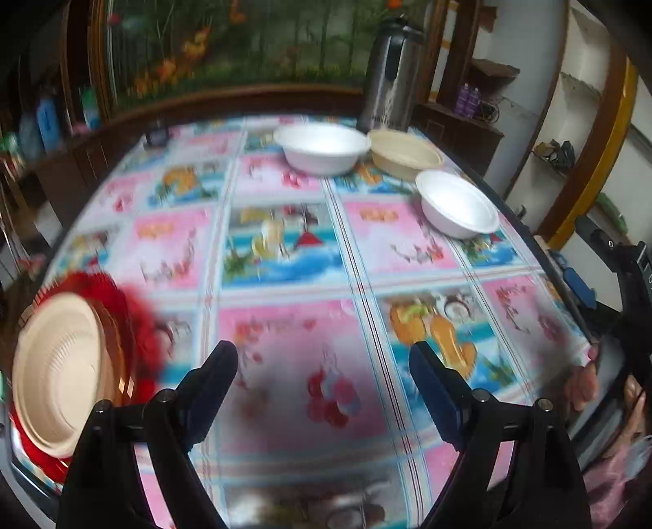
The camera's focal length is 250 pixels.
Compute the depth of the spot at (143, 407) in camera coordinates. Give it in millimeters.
60 millimeters.
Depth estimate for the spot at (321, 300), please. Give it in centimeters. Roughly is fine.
22 centimeters.
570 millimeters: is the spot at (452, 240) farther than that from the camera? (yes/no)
No.
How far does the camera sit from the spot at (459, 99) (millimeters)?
997 millimeters.
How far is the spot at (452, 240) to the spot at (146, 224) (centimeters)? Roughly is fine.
40 centimeters.
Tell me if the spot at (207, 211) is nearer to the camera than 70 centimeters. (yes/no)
Yes.
